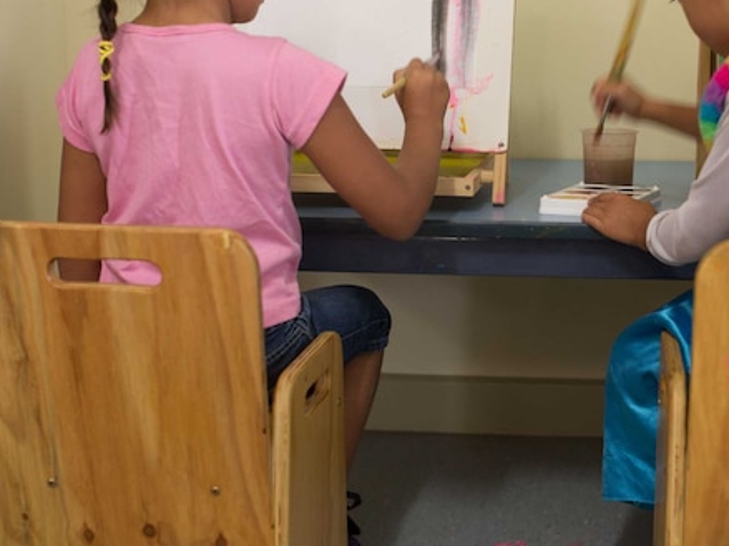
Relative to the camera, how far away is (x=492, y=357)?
2.69 metres

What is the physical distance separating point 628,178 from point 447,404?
32.3 inches

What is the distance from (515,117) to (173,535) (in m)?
1.21

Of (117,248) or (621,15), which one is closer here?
(117,248)

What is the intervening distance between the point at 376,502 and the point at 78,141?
939 millimetres

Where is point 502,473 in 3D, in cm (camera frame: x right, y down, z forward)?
(26, 38, 249)

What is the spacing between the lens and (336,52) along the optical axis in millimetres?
2019

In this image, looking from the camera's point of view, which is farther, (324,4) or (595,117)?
(595,117)

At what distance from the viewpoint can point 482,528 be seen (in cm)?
225

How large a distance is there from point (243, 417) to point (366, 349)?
38cm

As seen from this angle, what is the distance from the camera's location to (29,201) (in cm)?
270

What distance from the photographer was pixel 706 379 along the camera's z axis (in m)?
1.46

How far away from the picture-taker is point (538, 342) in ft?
8.76

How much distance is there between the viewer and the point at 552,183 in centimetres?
218

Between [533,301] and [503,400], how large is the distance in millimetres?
215

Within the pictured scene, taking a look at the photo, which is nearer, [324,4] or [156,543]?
[156,543]

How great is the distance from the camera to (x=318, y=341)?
1717mm

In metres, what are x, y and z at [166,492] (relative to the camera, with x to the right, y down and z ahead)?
(-0.24, 0.26, 1.63)

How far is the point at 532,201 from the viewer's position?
1984 millimetres

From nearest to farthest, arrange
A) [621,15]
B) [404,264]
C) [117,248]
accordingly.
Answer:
[117,248] < [404,264] < [621,15]

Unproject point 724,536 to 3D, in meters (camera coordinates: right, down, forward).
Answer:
(0.42, 0.31, 1.52)

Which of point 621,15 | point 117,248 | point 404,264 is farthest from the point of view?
point 621,15

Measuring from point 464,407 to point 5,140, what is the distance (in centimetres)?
104
